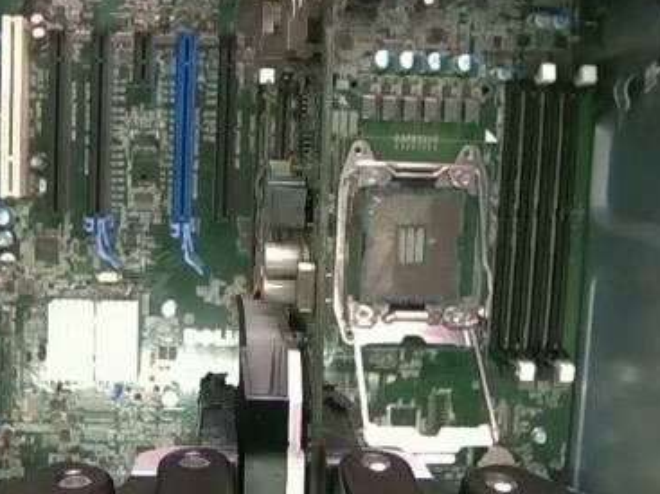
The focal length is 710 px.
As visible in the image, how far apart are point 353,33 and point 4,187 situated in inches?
7.28

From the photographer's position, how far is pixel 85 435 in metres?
0.356

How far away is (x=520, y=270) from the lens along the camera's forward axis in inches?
14.86

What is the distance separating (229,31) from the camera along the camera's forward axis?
0.337 metres

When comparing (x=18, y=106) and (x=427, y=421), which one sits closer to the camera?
(x=18, y=106)

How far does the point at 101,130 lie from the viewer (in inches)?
12.94

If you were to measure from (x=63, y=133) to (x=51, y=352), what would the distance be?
109 mm

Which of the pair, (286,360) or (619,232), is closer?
(286,360)

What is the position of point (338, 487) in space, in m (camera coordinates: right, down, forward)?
(0.001, 0.036, 0.110)

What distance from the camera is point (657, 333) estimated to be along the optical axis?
0.326m

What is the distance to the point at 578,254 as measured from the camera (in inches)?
15.09

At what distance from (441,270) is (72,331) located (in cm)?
18.7

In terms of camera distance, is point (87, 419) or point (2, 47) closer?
point (2, 47)

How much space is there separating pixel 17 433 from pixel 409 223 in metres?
0.226

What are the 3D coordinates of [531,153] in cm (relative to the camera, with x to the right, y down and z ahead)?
(10.0, -4.8, 36.9)

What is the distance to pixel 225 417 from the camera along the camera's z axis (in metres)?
0.132

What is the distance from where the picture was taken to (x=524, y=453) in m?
0.396

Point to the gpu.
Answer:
(281, 288)
